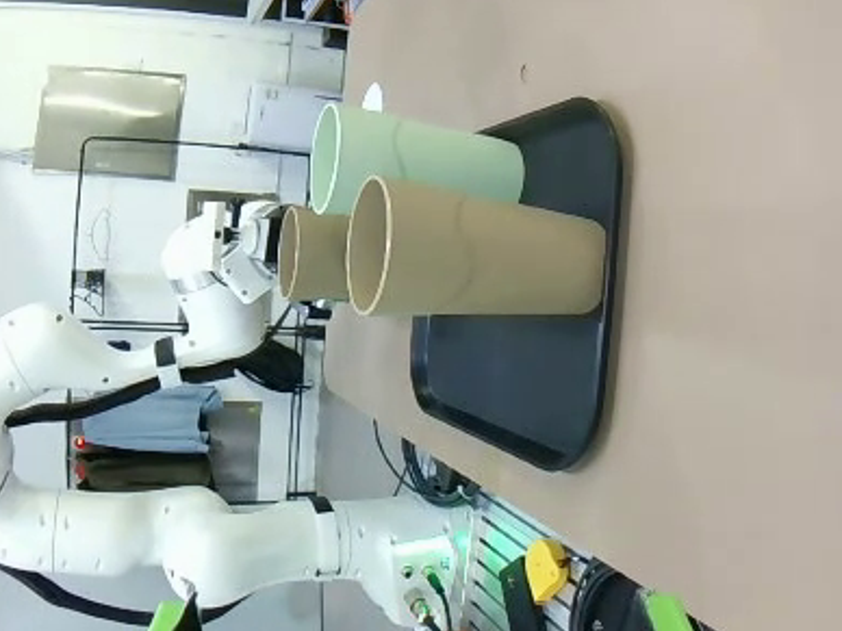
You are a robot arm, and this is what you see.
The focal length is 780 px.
(1) Can you estimate how long the tan cup located at (432, 250) is in meters? Round it. Tell me briefly.
Solution: That's around 0.17 meters.
(2) How far does the tray located at (511, 380) lie from the point of view of this shot in meters? Round it. Tell me briefly.
Solution: About 0.63 meters.
(3) Ignore everything else; how wide is the tan cup located at (432, 250) in meters? Round it. Tell me briefly.
Solution: I'd put it at 0.07 meters.
